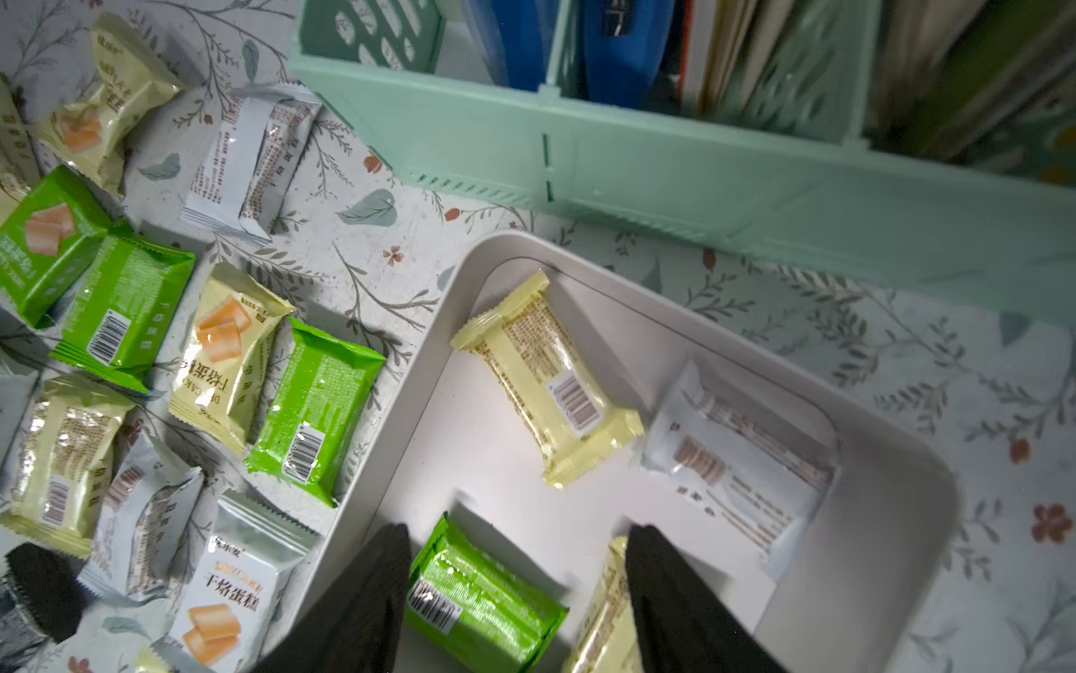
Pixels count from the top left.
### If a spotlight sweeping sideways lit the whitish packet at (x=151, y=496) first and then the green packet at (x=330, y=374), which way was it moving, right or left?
Right.

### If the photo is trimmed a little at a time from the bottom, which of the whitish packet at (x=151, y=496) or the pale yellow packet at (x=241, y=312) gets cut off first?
The whitish packet.

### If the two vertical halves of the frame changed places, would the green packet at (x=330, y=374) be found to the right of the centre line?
Yes.

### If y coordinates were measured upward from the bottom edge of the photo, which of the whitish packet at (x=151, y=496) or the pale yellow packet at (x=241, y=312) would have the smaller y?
The whitish packet.

